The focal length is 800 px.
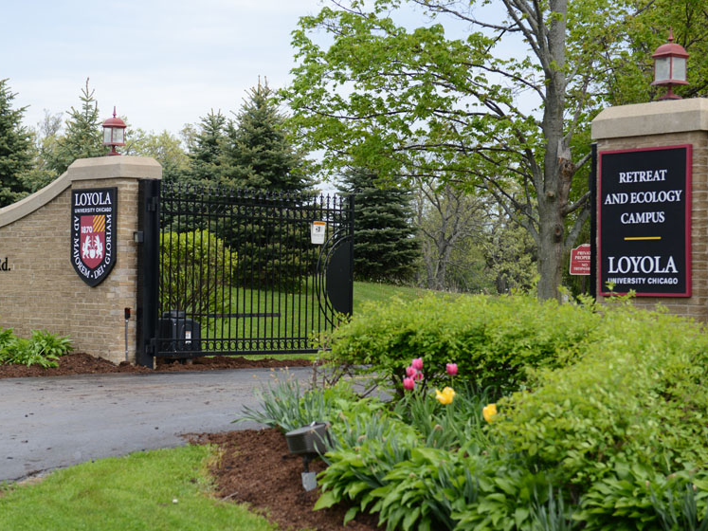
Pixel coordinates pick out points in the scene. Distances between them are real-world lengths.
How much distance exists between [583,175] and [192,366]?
38.2 feet

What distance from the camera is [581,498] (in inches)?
156

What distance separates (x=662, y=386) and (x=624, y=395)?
54 centimetres

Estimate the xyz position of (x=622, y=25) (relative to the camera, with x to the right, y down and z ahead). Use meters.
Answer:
(5.54, -4.97, 16.76)

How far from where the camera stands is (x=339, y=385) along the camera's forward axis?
6.31 metres

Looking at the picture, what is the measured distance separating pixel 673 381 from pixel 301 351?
8677 mm

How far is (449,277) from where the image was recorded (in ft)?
146

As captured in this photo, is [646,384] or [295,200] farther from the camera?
[295,200]

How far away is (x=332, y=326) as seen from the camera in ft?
44.8

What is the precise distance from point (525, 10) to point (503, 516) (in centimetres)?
1536

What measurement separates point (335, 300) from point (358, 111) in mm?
5186

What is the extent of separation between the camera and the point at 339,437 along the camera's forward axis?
5.10 meters

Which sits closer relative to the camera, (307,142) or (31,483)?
(31,483)

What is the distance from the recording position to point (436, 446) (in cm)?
493

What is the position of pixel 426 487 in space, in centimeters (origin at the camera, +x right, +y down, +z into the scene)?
(39, 119, 430)

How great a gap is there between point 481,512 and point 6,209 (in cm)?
1096

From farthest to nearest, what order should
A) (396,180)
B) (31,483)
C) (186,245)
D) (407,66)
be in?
1. (396,180)
2. (407,66)
3. (186,245)
4. (31,483)

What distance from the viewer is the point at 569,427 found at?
12.7ft

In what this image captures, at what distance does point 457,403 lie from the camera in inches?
231

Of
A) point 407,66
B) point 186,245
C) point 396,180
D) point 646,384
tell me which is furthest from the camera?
point 396,180

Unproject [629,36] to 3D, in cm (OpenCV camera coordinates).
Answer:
(593, -493, 1745)

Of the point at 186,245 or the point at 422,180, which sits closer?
the point at 186,245

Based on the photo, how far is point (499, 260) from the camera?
140ft
